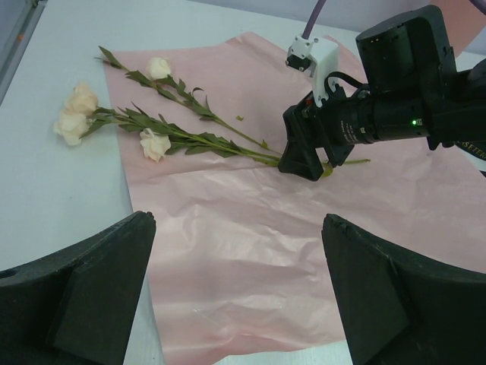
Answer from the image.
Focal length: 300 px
If the robot picked up the small cream rose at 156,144, it would carry it to the pink paper at 238,274 by moving it to the right in the frame.
Considering only the image's vertical axis, the way the pink paper at 238,274 lies from the small cream rose is down.
